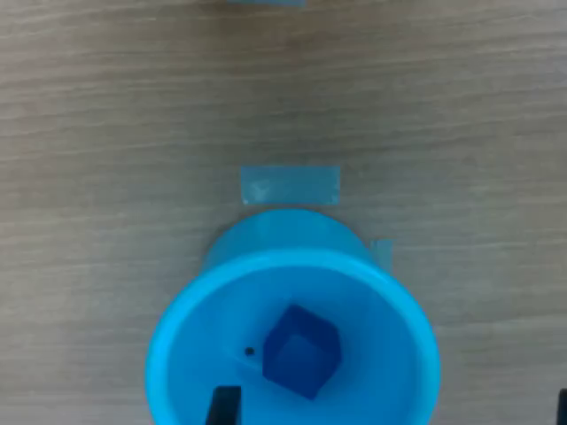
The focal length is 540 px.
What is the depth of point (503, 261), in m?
0.25
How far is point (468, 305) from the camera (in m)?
0.26
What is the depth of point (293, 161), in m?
0.24
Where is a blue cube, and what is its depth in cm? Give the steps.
Location: (302, 358)
Opposite edges: (285, 386), (319, 317)
Size in the image = √((319 − 285)² + (386 − 317)²) = 77 px
Physical size ≈ 3.5 cm
Distance = focal length × physical size ÷ size in the image = 540 × 3.5 ÷ 77 = 24.5 cm
